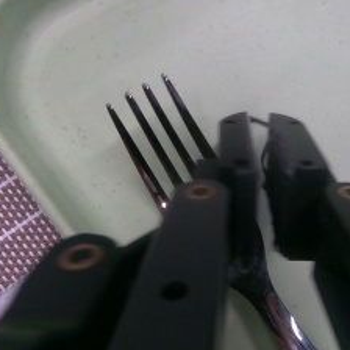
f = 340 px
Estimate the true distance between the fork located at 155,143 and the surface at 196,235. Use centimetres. 4.7 centimetres
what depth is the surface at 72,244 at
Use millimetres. 70 millimetres
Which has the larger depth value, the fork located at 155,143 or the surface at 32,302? the fork located at 155,143
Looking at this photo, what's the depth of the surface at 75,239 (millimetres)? 71 millimetres
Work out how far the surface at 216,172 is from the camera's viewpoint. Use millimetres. 86 millimetres
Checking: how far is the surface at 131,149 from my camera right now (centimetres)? 10.5 centimetres
